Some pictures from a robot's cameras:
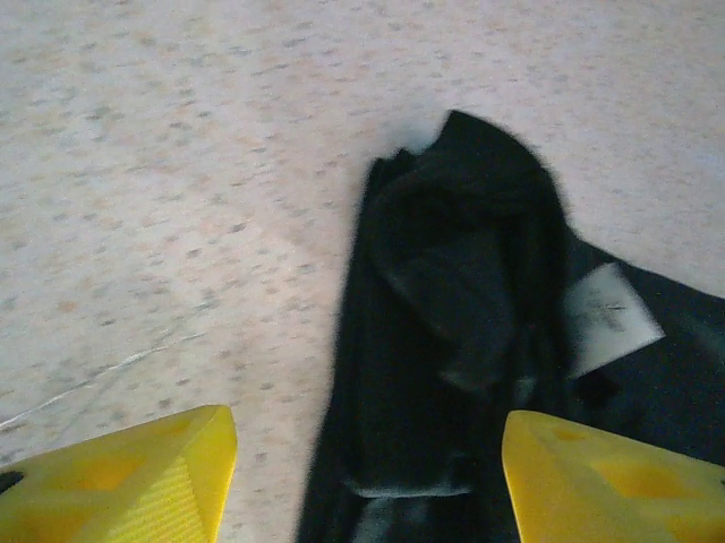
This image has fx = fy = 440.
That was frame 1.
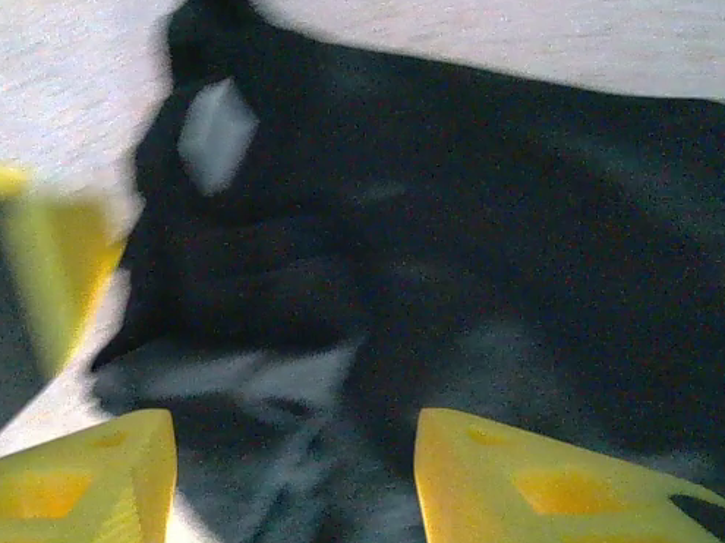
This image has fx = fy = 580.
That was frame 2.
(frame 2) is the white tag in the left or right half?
Left

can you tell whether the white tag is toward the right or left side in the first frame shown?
Right

